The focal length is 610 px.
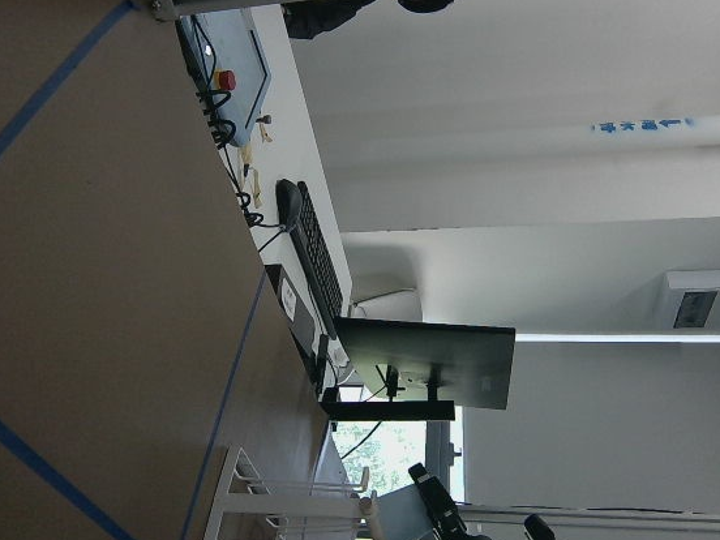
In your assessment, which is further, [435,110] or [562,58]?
[435,110]

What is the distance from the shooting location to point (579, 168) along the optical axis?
2.499 m

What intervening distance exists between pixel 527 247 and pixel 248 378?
1.890m

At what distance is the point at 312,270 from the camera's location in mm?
1383

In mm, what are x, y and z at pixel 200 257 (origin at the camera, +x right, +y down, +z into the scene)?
(-170, -13, 642)

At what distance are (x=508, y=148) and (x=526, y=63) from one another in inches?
16.05

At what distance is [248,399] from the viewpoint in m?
0.767

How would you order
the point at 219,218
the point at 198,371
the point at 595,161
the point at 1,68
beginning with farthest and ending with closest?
the point at 595,161, the point at 219,218, the point at 198,371, the point at 1,68

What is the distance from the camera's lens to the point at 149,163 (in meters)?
0.546

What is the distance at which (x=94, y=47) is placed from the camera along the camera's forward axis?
1.542 feet

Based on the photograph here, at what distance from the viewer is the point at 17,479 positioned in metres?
0.381

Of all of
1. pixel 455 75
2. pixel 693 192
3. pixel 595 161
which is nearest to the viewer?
pixel 693 192

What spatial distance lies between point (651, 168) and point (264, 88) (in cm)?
191.2

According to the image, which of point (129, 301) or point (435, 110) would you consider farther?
point (435, 110)

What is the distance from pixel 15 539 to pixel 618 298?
2618 mm

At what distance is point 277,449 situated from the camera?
34.08 inches

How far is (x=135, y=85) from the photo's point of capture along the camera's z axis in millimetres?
527

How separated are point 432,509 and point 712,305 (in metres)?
2.215

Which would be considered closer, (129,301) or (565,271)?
(129,301)

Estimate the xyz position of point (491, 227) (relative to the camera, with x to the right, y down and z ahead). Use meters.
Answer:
(0.516, -0.167, 2.397)

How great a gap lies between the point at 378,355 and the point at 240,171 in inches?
17.18

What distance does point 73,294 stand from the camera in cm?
44.1

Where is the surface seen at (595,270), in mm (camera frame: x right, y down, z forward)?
(972, 2, 2521)
